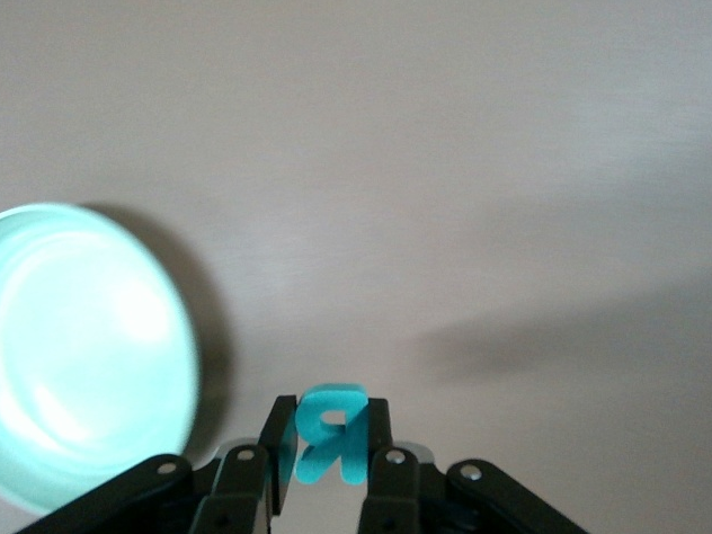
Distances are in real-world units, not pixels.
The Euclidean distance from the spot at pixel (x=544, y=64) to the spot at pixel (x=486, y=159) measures 2.2 in.
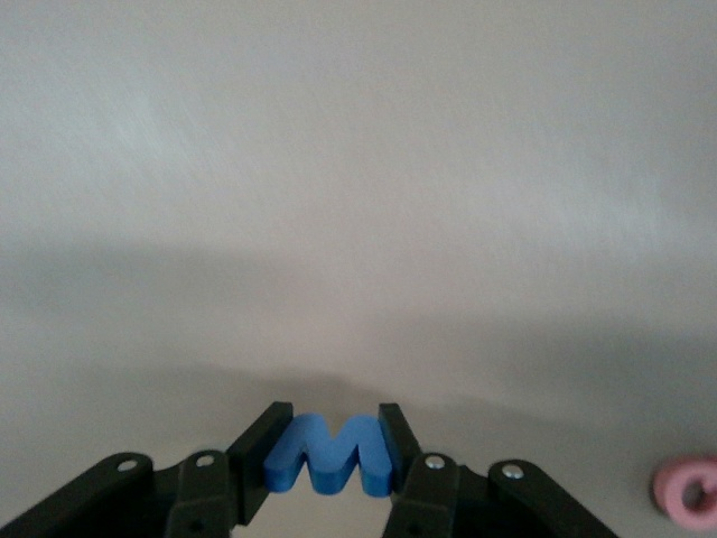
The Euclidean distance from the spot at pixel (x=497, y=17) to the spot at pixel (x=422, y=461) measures 7.4 in.
